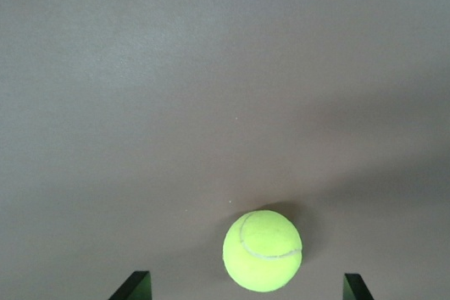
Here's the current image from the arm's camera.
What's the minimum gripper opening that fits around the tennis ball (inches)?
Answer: 2 inches
